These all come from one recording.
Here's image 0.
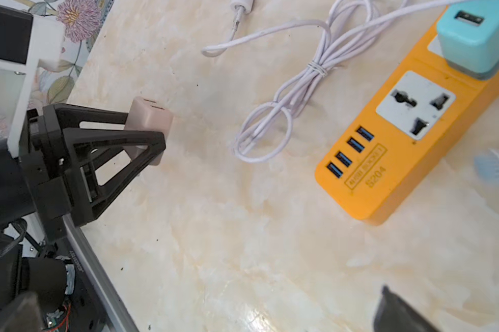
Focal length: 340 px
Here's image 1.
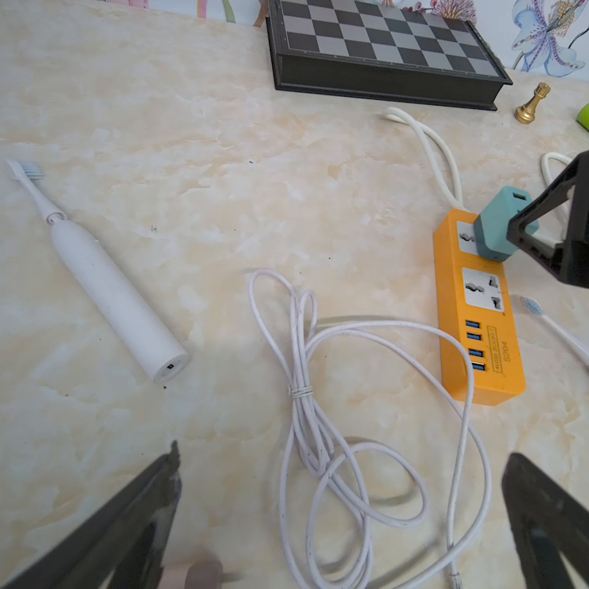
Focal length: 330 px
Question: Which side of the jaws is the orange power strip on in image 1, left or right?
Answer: Right

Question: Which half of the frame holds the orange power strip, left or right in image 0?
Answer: Right

